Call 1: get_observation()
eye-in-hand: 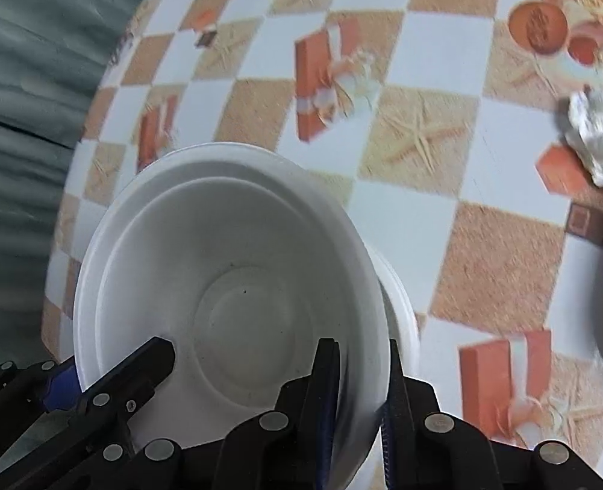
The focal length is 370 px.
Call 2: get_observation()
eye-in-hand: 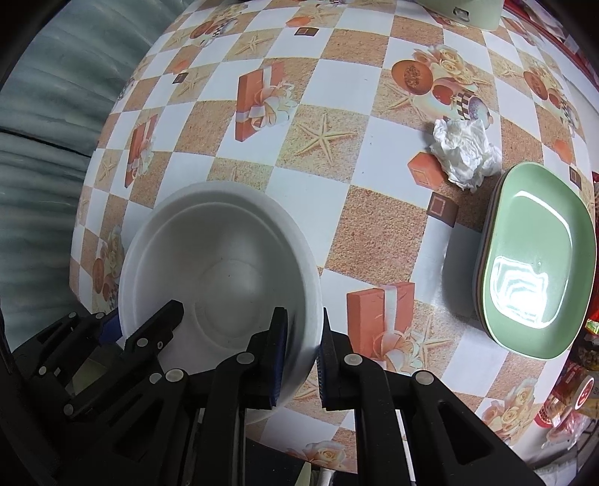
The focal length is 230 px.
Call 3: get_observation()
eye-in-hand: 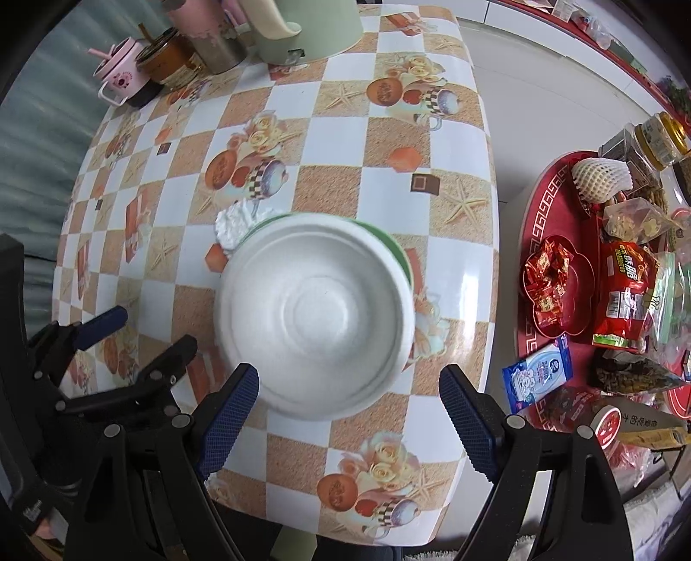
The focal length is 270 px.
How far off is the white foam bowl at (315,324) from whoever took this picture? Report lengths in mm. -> 202
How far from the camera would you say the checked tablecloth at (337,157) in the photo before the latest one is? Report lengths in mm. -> 166
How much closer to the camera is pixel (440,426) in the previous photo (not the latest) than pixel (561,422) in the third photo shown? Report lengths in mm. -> 258
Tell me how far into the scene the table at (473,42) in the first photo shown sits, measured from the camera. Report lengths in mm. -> 194
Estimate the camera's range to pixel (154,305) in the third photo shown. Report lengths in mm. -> 249
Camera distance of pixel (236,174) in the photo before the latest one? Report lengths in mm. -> 186
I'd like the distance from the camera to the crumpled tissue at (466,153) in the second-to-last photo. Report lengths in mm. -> 126
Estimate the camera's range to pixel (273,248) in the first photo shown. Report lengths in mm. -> 136
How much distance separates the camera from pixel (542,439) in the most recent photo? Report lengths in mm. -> 61
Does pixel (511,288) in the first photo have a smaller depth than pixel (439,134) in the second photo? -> no
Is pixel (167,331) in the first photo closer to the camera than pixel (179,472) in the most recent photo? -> no
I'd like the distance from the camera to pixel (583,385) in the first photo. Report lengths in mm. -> 143
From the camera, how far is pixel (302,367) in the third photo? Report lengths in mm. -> 195
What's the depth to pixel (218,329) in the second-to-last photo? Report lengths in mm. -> 149
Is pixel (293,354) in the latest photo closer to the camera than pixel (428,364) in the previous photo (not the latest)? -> no
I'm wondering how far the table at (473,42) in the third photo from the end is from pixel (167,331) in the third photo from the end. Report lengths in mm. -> 240
